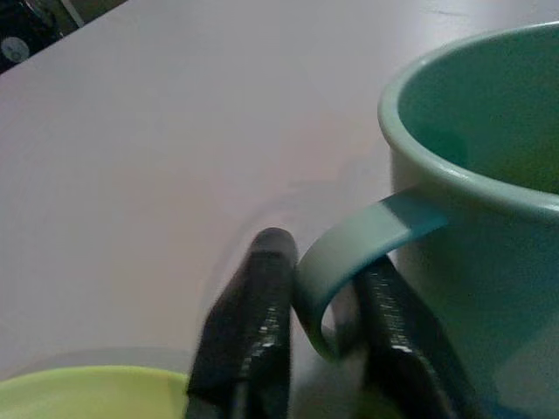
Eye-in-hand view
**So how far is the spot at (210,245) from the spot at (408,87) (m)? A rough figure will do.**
0.12m.

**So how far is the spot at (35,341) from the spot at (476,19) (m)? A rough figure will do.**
0.34m.

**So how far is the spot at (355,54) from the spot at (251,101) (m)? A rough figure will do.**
0.09m.

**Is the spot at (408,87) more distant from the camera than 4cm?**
Yes.

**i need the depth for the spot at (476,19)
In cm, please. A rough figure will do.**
25cm.

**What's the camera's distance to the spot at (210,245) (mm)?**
181mm.

